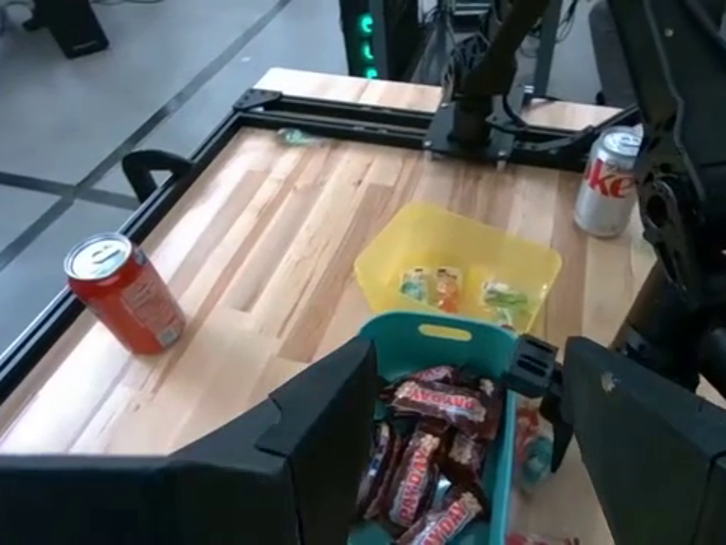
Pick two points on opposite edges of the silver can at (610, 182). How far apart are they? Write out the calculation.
Real span ≈ 12.9 cm
Opposite edges: (596, 234), (627, 127)
Apparent span = sqrt((627 - 596)^2 + (234 - 127)^2) = 111 px
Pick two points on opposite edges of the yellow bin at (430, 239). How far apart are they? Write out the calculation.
Real span ≈ 20.2 cm
Opposite edges: (362, 253), (554, 278)
Apparent span = sqrt((554 - 362)^2 + (278 - 253)^2) = 194 px
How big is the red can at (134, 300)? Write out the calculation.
Real span ≈ 12.7 cm
Opposite edges: (81, 242), (172, 342)
Apparent span = sqrt((172 - 81)^2 + (342 - 242)^2) = 135 px
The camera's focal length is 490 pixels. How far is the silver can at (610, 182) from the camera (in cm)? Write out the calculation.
Depth = focal length * real span / apparent span = 490 * 12.9 / 111 = 56.9 cm
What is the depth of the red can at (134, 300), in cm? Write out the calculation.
Depth = focal length * real span / apparent span = 490 * 12.7 / 135 = 46.1 cm
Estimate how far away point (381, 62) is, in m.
1.934
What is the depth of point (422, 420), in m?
0.411
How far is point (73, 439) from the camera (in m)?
0.448
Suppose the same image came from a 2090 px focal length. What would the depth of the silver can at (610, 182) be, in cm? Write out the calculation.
Depth = focal length * real span / apparent span = 2090 * 12.9 / 111 = 242.9 cm
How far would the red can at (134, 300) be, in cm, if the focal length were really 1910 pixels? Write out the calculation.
Depth = focal length * real span / apparent span = 1910 * 12.7 / 135 = 179.7 cm
